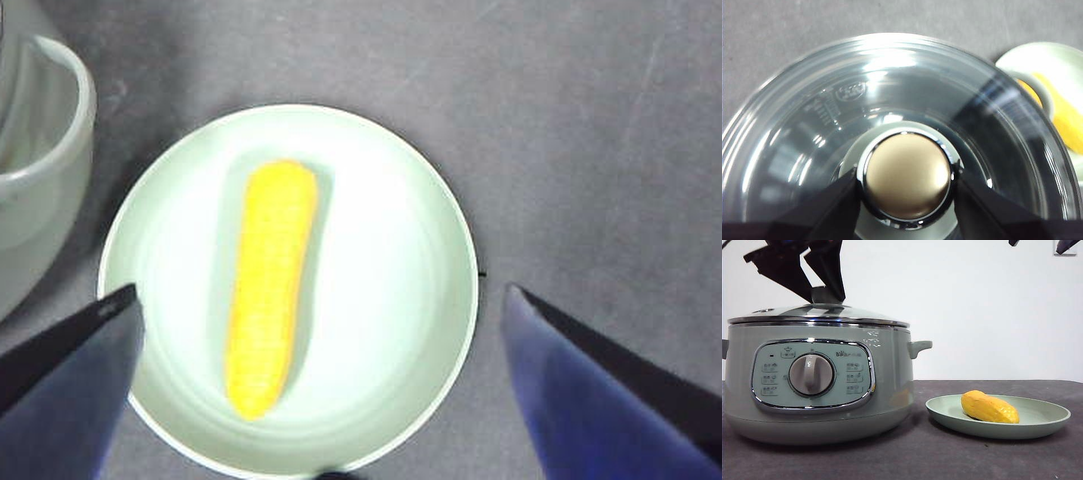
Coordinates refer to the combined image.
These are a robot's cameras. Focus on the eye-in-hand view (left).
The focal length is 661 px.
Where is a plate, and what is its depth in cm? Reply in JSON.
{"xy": [414, 263], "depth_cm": 37.8}
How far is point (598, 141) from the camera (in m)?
0.41
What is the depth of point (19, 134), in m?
0.29
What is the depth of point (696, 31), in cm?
44.2
